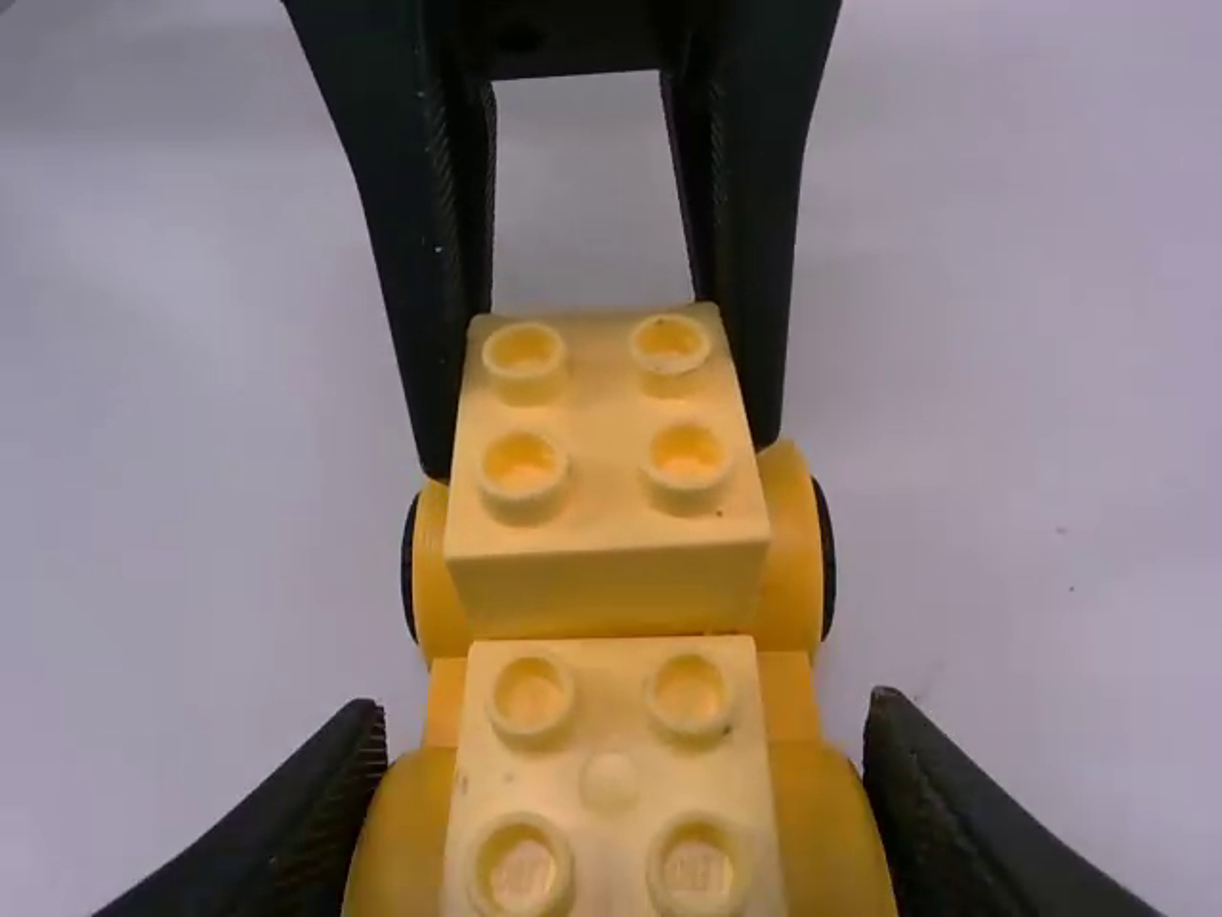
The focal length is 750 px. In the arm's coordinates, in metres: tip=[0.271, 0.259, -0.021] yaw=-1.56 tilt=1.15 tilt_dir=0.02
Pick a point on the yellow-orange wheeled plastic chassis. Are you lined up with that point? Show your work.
Yellow-orange wheeled plastic chassis: at (793, 554)
Where the gripper would land if it went straight down: (618, 742)
Gap right in the image ~ 0.023 m
Gap up in the image ~ 0.020 m
Image right, in the arm's axes = (cos(yaw), sin(yaw)) = (cos(-1.56), sin(-1.56)) = (0.011, -1.000)
Image up, in the arm's axes = (-sin(yaw), cos(yaw)) = (1.000, 0.011)
Move = gap right * image right + gap up * image up = 0.023 * (0.011, -1.000) + 0.020 * (1.000, 0.011) = (0.020, -0.023) m
Target = tip + move = (0.271, 0.259) + (0.020, -0.023) = (0.291, 0.236) m
Length of the move = sqrt(0.020**2 + (-0.023)**2) = 0.030 m
Lined up (within 0.02 m)? 0.030 >= 0.02, so no
